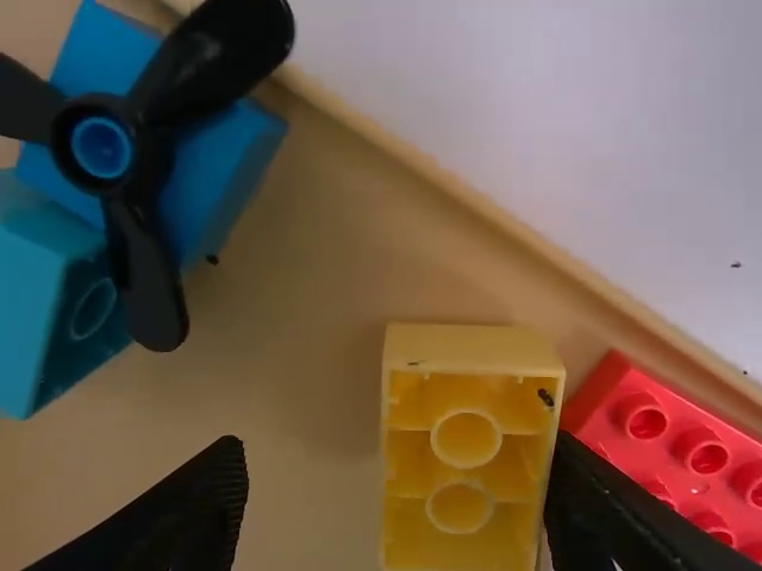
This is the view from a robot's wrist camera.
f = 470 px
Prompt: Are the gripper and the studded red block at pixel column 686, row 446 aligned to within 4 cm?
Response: No

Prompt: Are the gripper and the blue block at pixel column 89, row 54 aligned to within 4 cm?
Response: No

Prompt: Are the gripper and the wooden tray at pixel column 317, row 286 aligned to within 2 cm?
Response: No

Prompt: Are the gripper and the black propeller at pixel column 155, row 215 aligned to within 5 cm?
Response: No

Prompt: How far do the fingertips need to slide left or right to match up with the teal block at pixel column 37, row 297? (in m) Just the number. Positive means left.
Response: 0.06

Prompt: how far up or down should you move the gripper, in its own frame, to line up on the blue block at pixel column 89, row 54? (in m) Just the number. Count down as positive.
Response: -0.07

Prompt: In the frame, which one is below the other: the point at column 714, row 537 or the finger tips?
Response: The point at column 714, row 537

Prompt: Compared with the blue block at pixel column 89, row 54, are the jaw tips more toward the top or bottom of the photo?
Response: Bottom

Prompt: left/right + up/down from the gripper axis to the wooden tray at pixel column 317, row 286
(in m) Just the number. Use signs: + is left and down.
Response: (0.02, -0.03)

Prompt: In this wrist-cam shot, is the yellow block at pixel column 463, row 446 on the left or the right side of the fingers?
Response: right

